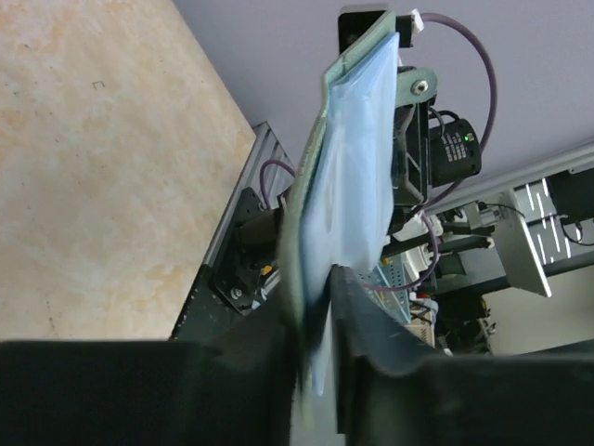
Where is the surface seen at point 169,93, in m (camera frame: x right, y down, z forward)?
(-0.158, -0.161, 0.506)

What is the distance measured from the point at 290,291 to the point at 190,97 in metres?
0.505

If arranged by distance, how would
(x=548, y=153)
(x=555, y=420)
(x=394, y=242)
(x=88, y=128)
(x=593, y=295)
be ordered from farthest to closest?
(x=593, y=295) > (x=548, y=153) > (x=394, y=242) > (x=88, y=128) > (x=555, y=420)

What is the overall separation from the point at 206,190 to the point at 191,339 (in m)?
0.192

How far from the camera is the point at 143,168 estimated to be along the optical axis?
1.365ft

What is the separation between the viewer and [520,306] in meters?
4.309

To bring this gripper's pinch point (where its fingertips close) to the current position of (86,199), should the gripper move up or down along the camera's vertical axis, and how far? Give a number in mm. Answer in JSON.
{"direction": "up", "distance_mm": 39}

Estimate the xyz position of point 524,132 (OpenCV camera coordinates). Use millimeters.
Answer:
(422, -168, 716)

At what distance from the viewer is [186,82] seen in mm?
553

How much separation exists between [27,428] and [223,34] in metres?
0.727

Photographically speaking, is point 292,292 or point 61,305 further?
point 61,305

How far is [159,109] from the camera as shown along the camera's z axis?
476mm

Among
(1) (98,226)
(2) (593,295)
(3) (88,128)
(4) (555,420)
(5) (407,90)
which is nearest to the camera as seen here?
(4) (555,420)

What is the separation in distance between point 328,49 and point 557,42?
370mm

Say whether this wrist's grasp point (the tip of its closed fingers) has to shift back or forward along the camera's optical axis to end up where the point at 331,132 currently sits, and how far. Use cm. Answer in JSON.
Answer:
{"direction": "back", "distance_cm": 2.1}

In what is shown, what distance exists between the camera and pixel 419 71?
0.287 metres

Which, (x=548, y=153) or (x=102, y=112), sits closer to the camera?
(x=102, y=112)

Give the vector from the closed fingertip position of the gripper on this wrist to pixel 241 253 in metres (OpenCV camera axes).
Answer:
(-0.077, 0.018, 0.355)

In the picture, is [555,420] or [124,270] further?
[124,270]

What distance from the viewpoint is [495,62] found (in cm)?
64.8

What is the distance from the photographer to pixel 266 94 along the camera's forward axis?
729 millimetres

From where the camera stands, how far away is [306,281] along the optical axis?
108mm

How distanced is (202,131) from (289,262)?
48.2 centimetres

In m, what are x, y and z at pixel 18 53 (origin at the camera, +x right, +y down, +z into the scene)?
(-0.221, -0.135, 0.328)

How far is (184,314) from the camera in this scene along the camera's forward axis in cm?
39.9

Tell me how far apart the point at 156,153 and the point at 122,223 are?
10.7cm

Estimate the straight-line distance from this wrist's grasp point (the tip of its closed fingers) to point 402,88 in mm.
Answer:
185
